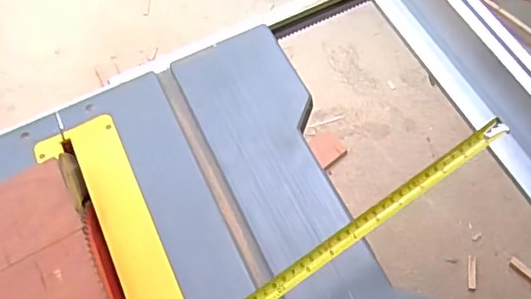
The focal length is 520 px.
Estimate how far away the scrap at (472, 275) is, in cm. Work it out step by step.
Opposite edges: (472, 255), (472, 291)
Actual size ≈ 9.5 cm
Size in the image = 291 − 255 = 36 px
Distance from the camera = focal length × actual size ÷ size in the image = 520 × 9.5 ÷ 36 = 137.2 cm
